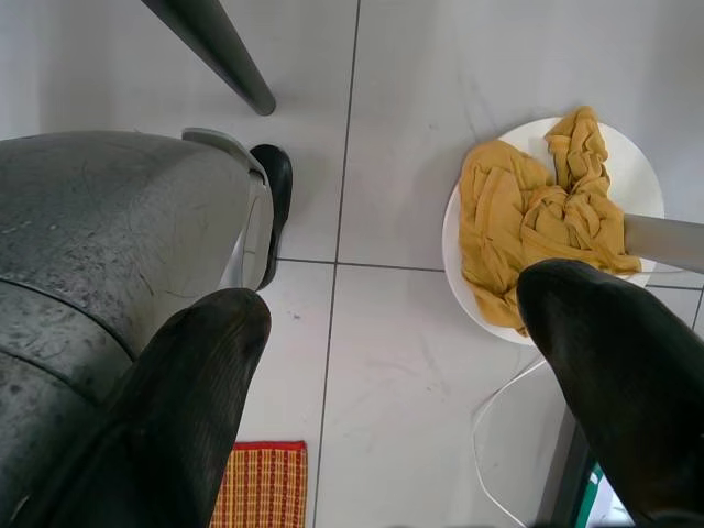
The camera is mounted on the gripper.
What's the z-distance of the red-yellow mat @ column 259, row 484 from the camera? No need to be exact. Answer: 705 millimeters
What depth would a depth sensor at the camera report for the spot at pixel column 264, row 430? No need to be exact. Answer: 670 millimeters
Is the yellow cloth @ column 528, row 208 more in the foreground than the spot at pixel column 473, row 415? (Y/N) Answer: Y
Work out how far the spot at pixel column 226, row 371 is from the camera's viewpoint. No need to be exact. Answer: 75 millimeters
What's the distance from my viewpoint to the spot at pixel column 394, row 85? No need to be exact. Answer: 580 millimeters
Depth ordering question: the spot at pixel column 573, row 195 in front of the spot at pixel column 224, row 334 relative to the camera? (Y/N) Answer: N
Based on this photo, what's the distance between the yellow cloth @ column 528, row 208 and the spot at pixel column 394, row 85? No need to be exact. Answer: 235 millimeters
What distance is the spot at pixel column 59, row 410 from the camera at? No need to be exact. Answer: 71 millimeters
